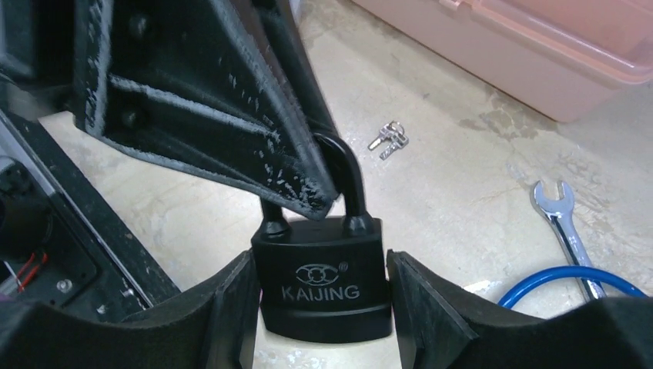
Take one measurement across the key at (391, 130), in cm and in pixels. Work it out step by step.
Physical size ≈ 4.1 cm
Opposite edges: (373, 140), (401, 125)
Apparent size = √((401 − 373)² + (140 − 125)²) = 32 px
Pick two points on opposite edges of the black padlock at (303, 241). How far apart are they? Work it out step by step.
Physical size ≈ 4.9 cm
Opposite edges: (253, 247), (381, 232)
Apparent size = √((381 − 253)² + (247 − 232)²) = 129 px
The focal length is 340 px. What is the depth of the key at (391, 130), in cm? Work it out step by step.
Depth = focal length × physical size / apparent size = 340 × 4.1 / 32 = 43.6 cm
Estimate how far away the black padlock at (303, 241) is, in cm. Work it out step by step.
Depth = focal length × physical size / apparent size = 340 × 4.9 / 129 = 12.9 cm
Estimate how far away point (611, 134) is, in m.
0.391
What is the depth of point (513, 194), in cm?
37.6
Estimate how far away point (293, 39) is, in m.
0.113
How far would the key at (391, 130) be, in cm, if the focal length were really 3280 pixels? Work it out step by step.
Depth = focal length × physical size / apparent size = 3280 × 4.1 / 32 = 420.2 cm
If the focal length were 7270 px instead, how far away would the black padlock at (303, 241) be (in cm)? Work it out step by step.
Depth = focal length × physical size / apparent size = 7270 × 4.9 / 129 = 276.1 cm
